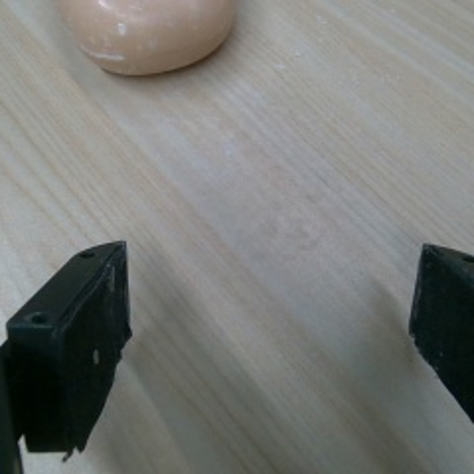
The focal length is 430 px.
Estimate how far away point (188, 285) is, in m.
0.12
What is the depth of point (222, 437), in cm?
10.3
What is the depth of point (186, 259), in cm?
11.8
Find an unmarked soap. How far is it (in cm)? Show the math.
Pixel: (143, 36)
Endpoints: (76, 37), (226, 37)
Size in pixels = 226 - 76 = 150 px
Real size ≈ 4.5 cm
Depth = focal length · real size / size in pixels = 430 · 4.5 / 150 = 12.9 cm
